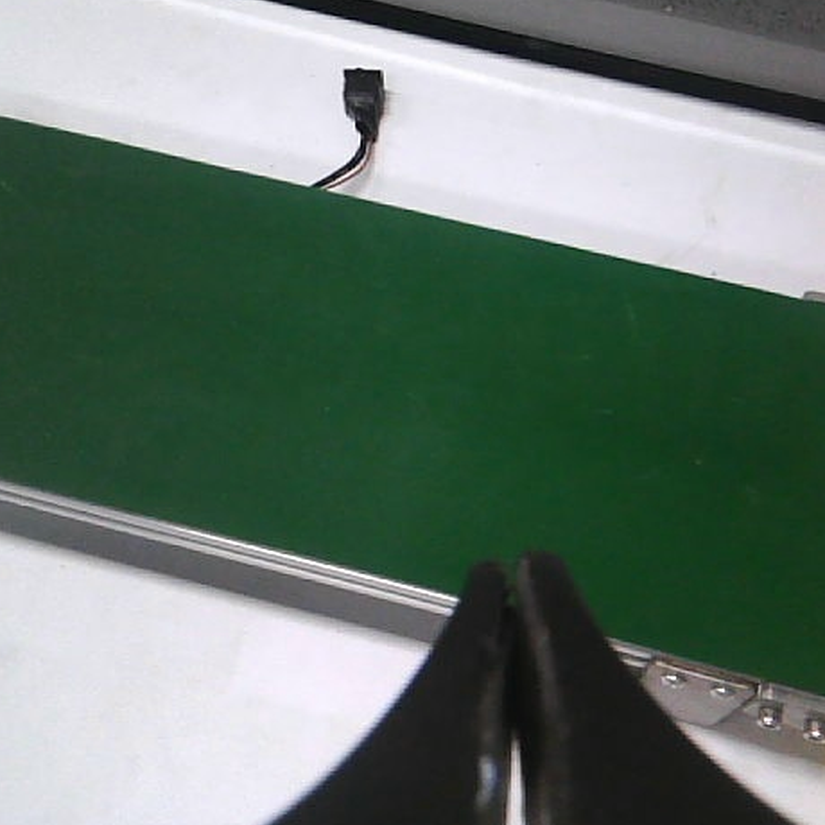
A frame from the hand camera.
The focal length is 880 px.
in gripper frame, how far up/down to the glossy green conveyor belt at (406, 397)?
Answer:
Move 4.4 cm down.
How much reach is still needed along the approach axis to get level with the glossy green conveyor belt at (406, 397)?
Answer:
Looks like 19.8 cm.
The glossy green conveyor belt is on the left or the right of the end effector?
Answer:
Left.
